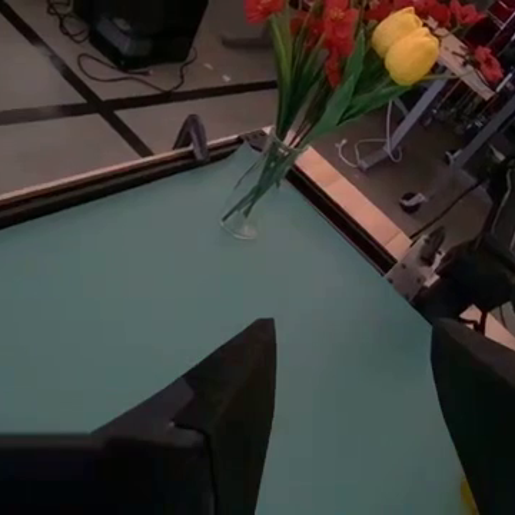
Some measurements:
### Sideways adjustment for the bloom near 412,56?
I'd say 6.8 cm to the right.

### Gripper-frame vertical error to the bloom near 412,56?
Move the gripper 8.4 cm up.

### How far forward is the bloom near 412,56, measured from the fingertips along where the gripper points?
Roughly 31.5 cm ahead of the tips.

